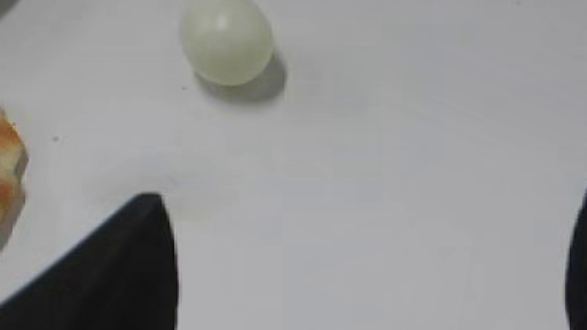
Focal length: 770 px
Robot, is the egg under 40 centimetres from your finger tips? yes
